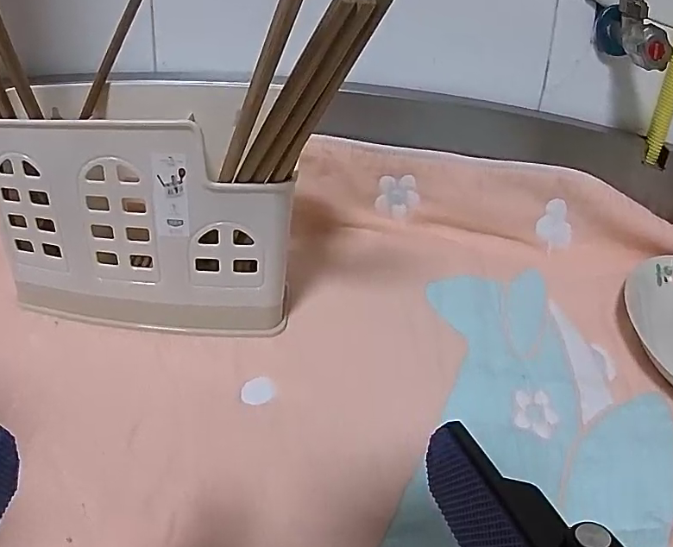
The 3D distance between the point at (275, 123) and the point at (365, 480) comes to 18 cm.
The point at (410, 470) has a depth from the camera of 27 cm.
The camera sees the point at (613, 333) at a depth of 38 cm.
